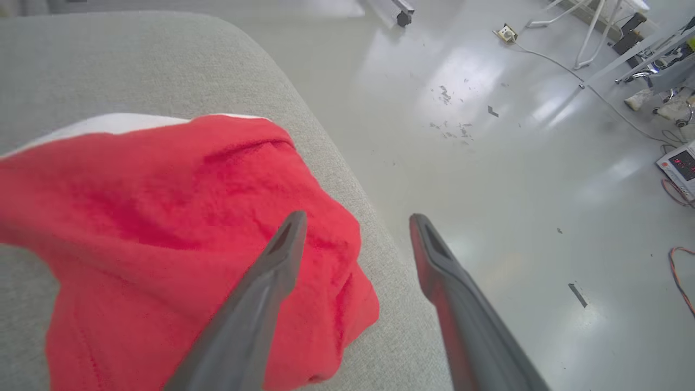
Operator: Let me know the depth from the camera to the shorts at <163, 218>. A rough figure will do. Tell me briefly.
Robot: 12 centimeters.
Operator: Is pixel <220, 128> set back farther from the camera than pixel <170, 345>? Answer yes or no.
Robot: yes
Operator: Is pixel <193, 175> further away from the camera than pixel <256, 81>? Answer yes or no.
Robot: no
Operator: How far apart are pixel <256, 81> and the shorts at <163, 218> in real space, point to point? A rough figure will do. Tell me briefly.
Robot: The distance is about 19 centimeters.
